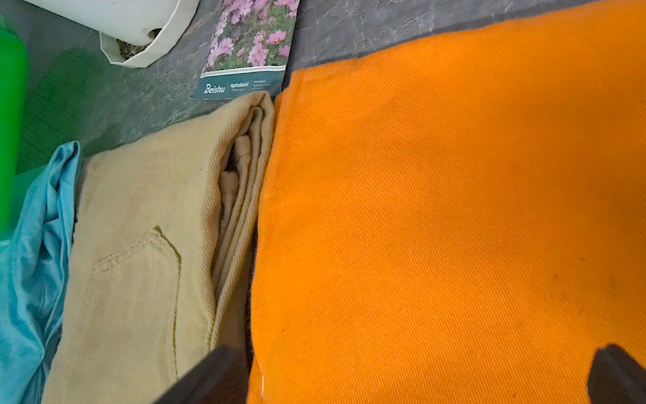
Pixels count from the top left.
Input: Please verify whether the lens is less than 14 inches from the point at (282, 186). (yes/no)
Output: Yes
Input: Which of the point at (636, 30) and the point at (188, 180) is the camera farther from?
Output: point at (188, 180)
Input: i need the depth for the point at (489, 189)
I need it in inches.
Output: 6.8
Input: Of the point at (391, 283) and the point at (176, 26), which lies nearer to the camera?
Output: point at (391, 283)
Input: Need depth of the point at (383, 84) from the camera. I need it in inches.
Output: 8.9
Input: The point at (188, 180) and the point at (636, 30): distance? I need it in inches.
Output: 11.1
Input: For the log: distance between the point at (391, 283) and the point at (489, 189)? I need it in inches.
Output: 2.6
Input: Determine the distance from the point at (282, 186) to the point at (176, 26). I need it in inches.
Output: 10.1
